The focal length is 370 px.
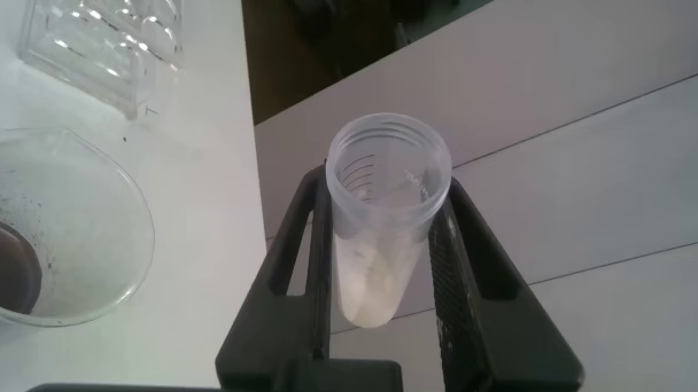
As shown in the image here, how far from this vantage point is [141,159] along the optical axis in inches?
12.37

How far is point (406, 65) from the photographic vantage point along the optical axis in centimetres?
110.6

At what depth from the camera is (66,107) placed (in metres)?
0.271

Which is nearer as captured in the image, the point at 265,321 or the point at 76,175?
the point at 265,321

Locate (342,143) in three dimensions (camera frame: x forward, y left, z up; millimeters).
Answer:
(116, 2, 16)

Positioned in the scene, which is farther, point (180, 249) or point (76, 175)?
point (180, 249)

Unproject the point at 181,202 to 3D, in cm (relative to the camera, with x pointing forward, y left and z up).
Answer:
(33.7, 15.2, -0.6)

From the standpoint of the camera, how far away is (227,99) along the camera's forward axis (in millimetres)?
460

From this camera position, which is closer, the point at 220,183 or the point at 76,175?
the point at 76,175

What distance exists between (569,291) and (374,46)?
2975 mm

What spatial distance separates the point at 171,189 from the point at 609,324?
3.193ft

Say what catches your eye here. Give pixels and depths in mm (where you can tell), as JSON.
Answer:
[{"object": "tube", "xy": [384, 238], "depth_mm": 111}, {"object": "beaker", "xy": [52, 226]}]

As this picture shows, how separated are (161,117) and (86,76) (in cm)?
7.7

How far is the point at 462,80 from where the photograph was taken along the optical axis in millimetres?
1085

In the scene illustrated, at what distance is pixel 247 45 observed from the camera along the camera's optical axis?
7.761 ft

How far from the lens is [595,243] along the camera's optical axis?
3.092 feet

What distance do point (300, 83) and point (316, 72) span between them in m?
0.471

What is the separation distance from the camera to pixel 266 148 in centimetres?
131.3
